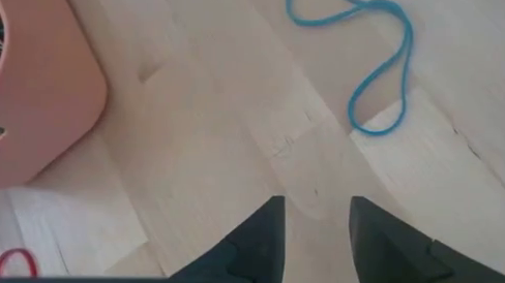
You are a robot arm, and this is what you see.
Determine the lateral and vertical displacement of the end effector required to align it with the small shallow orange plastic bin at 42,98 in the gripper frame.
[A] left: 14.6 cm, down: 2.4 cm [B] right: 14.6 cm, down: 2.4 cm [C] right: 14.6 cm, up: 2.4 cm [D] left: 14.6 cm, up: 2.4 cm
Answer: D
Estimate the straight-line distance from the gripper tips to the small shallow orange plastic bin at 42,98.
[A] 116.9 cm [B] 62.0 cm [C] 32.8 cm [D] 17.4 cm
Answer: D
